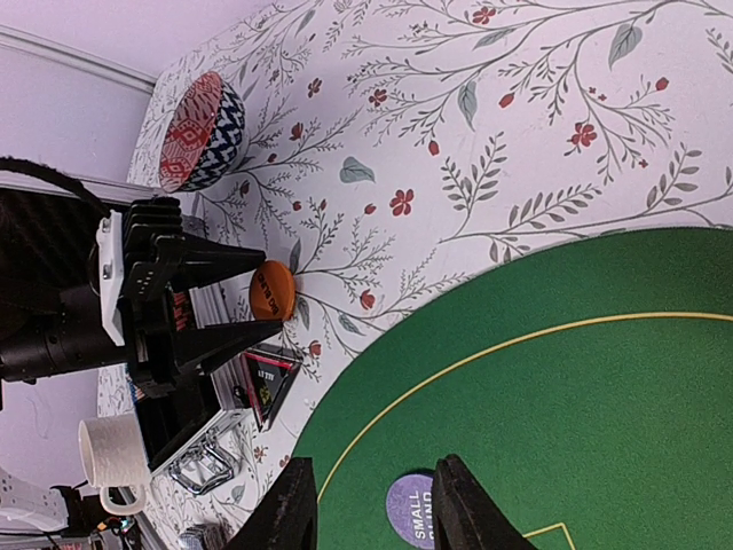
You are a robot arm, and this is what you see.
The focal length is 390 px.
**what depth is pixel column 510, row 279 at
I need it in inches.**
7 inches.

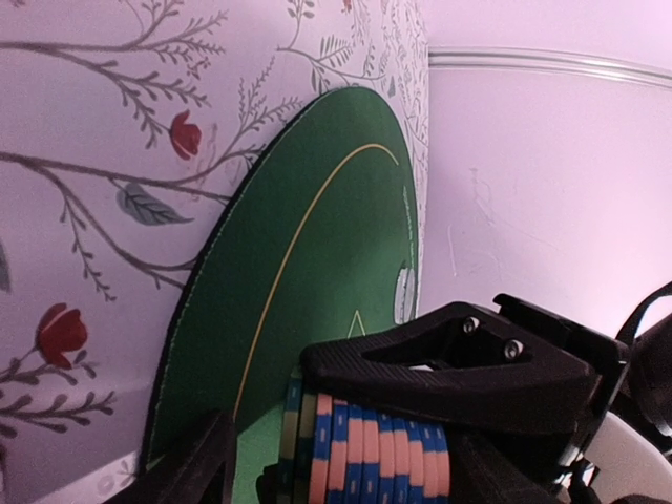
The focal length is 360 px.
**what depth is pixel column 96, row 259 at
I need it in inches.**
2 inches.

